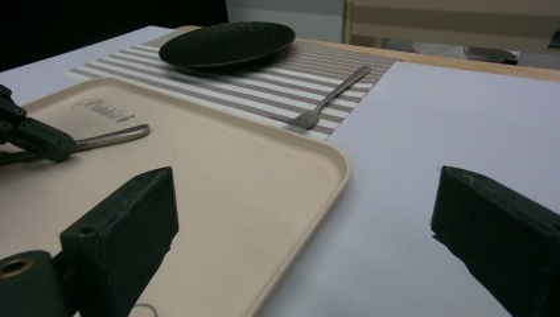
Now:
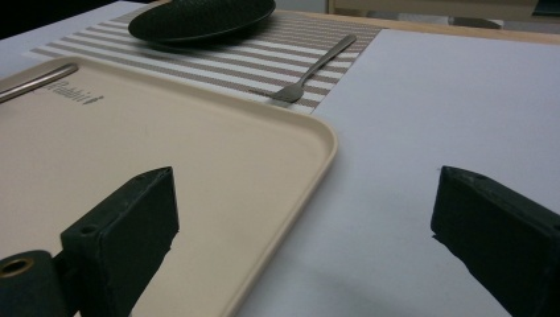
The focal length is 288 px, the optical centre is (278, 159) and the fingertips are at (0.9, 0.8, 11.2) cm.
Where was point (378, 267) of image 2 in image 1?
[386, 288]
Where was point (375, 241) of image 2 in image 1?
[384, 263]
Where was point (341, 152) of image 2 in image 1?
[353, 178]
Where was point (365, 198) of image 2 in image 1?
[375, 222]
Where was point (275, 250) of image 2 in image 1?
[290, 266]
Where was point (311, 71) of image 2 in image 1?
[326, 100]
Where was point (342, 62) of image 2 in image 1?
[357, 92]
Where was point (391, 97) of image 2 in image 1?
[402, 127]
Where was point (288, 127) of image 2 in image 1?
[303, 152]
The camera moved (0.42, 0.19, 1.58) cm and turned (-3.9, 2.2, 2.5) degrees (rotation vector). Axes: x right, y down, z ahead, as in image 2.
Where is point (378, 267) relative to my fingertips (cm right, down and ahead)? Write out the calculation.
Match in image 1: (386, 288)
Lens distortion: small
Corrected for the turn = (386, 288) rotated by (3.9, -2.2, -2.5) degrees = (376, 259)
Parallax in y = 259 - 267 = -8 px, too small to triangulate
Estimated depth ~ 14.1 cm
Right of the camera = (x - centre x) * depth / focal length = (378 - 278) * 14.1 / 288 = 4.9 cm
Down from the camera = (y - centre y) * depth / focal length = (267 - 159) * 14.1 / 288 = 5.3 cm
Offset = (right, down, depth) - fingertips = (4.9, 5.3, 14.1) - (0.9, 0.8, 11.2) = (4.0, 4.5, 2.9) cm
Would the fingertips close on that exact spot? no
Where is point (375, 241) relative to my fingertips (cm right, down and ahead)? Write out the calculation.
Match in image 1: (384, 263)
Lens distortion: small
Corrected for the turn = (384, 263) rotated by (3.9, -2.2, -2.5) degrees = (373, 236)
Parallax in y = 236 - 241 = -5 px, too small to triangulate
Estimated depth ~ 15.2 cm
Right of the camera = (x - centre x) * depth / focal length = (375 - 278) * 15.2 / 288 = 5.1 cm
Down from the camera = (y - centre y) * depth / focal length = (241 - 159) * 15.2 / 288 = 4.3 cm
Offset = (right, down, depth) - fingertips = (5.1, 4.3, 15.2) - (0.9, 0.8, 11.2) = (4.2, 3.5, 4.0) cm
Would the fingertips close on that exact spot? no
